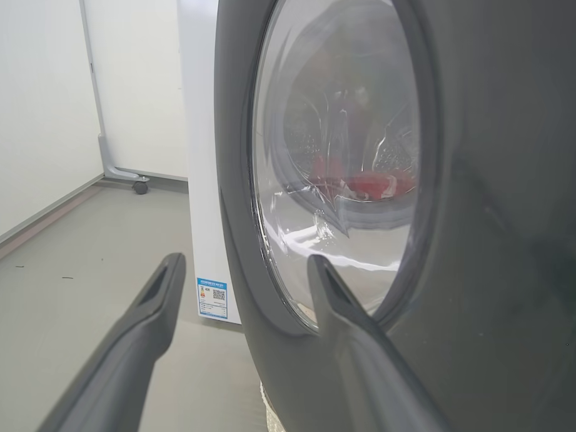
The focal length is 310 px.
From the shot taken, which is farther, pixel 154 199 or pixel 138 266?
pixel 154 199

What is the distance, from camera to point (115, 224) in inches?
37.52

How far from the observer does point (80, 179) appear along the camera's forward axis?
985mm

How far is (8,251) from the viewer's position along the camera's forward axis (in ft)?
2.506

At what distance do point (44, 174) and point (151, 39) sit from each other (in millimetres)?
516

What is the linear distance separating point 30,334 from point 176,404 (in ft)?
1.145

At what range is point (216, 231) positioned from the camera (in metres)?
0.517

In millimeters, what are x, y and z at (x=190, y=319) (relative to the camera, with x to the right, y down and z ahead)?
(-209, 226, 647)

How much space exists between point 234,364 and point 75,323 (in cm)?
35.2

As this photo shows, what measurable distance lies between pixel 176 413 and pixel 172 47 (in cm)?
94.0

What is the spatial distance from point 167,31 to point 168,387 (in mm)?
925

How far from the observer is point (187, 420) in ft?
1.546

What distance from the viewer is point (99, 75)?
3.061 feet

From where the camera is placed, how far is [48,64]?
2.463 ft

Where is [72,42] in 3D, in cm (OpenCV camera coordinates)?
(-63.4, -51.7, 81.8)

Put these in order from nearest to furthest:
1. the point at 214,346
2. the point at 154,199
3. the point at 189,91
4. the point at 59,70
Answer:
the point at 189,91
the point at 214,346
the point at 59,70
the point at 154,199

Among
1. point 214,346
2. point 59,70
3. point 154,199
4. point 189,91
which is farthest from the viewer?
point 154,199

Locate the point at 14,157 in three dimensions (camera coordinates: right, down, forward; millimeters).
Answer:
(-708, -151, 705)

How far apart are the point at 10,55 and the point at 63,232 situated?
50.7 cm

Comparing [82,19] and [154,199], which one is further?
[154,199]

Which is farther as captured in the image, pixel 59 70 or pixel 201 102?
pixel 59 70

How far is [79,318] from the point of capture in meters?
0.612

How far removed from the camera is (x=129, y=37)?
2.849 feet
